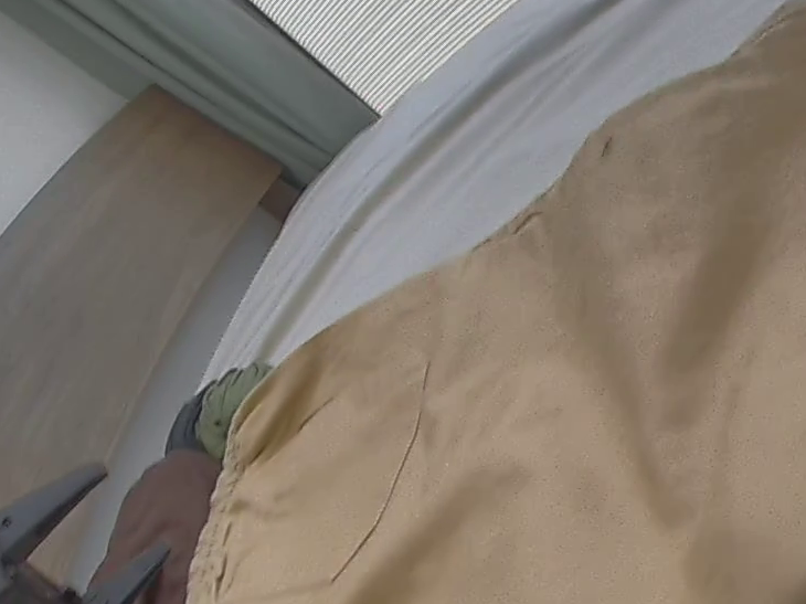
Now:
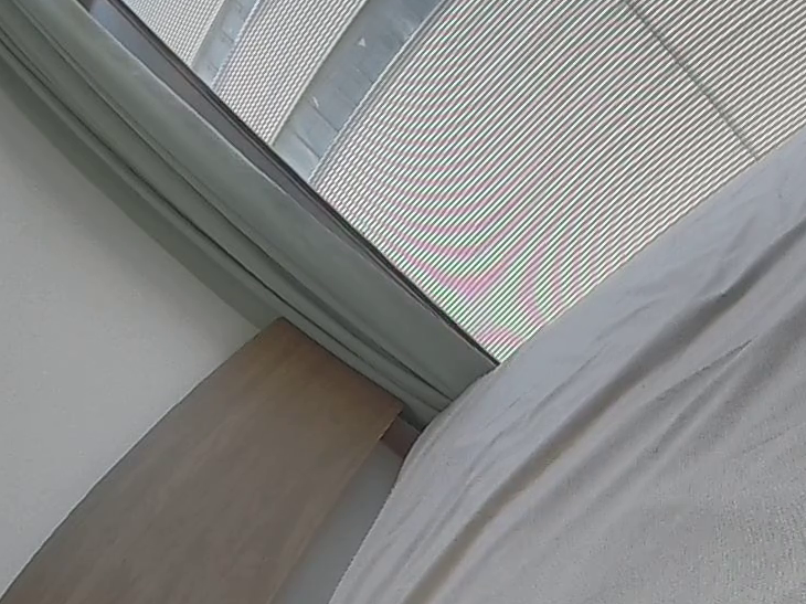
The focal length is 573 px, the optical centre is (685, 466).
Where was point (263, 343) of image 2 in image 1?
[134, 113]
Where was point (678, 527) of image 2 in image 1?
[531, 164]
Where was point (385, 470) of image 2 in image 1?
[263, 232]
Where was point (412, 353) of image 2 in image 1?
[294, 112]
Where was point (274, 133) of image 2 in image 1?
out of view
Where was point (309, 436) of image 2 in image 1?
[188, 206]
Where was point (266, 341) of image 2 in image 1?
[138, 110]
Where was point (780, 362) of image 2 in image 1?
[647, 28]
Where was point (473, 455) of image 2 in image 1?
[353, 193]
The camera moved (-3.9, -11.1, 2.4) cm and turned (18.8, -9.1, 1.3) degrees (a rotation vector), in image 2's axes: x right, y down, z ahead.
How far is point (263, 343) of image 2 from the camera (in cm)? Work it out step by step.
Match in image 1: (134, 113)
Lens distortion: too large to triangulate
Depth by eye ~ 114.3 cm
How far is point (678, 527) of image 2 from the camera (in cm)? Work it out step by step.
Match in image 1: (531, 164)
Lens distortion: too large to triangulate
Depth by eye ~ 36.8 cm
